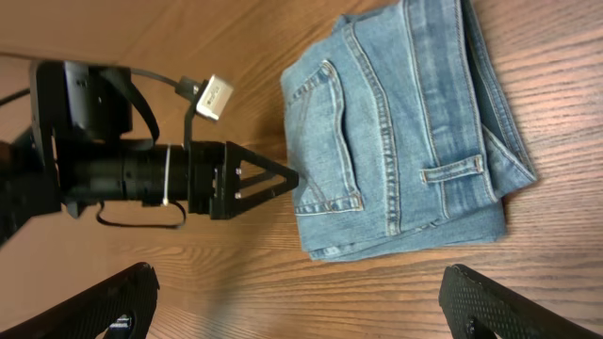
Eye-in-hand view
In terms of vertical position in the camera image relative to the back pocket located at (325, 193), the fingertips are further down.
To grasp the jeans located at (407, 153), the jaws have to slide right.
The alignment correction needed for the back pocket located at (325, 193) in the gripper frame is 2.5 centimetres to the right and 7.6 centimetres down.
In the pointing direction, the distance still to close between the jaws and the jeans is 16.7 centimetres.
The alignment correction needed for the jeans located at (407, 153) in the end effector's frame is 9.0 centimetres to the right and 2.5 centimetres down.
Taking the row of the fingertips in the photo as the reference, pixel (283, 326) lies below it.
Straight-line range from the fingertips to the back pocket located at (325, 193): 20.6 centimetres.
